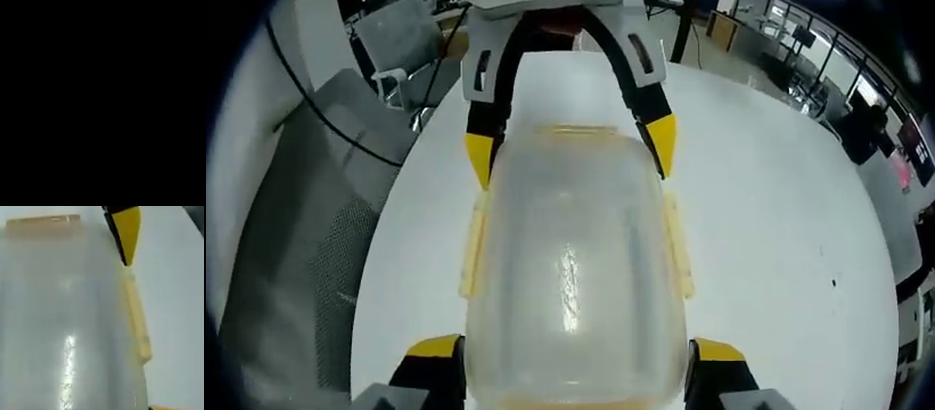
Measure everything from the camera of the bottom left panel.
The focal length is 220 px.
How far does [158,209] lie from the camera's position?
318mm

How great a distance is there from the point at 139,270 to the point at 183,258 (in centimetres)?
7.1

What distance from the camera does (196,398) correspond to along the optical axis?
176 mm

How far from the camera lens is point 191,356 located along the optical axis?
7.75 inches

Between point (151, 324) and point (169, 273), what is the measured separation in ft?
0.24

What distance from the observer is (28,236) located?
0.526 feet

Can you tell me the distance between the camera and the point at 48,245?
160 millimetres

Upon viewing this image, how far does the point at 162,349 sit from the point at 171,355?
1.1 cm

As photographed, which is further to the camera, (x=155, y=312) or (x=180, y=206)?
(x=180, y=206)

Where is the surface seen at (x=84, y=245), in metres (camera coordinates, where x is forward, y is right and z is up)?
(0.163, -0.012, 0.049)

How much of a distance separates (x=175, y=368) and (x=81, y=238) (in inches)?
5.56

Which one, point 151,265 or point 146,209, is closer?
point 151,265

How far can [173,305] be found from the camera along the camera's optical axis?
223 mm

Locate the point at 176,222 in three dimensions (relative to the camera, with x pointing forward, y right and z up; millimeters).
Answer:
(304, 122, 129)

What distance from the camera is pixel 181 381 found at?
0.602 feet

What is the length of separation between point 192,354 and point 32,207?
0.29 metres

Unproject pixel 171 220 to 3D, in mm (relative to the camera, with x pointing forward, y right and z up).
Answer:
(305, 114, 132)

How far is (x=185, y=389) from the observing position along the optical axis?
0.591 ft

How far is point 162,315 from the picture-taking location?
21.6cm

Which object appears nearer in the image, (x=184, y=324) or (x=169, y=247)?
(x=184, y=324)

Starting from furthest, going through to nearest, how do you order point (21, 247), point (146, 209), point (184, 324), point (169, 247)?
point (146, 209) > point (169, 247) > point (184, 324) > point (21, 247)

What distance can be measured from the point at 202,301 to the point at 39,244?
18.7cm

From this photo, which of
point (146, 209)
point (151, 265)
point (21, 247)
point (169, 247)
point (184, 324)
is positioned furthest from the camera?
point (146, 209)
